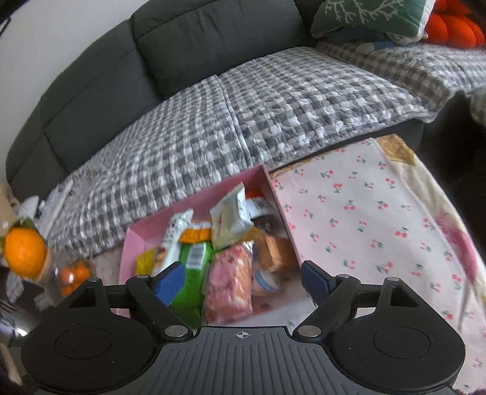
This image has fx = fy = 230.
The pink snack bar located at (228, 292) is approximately 42 millimeters in width.
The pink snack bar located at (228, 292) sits 191 millimeters from the camera.
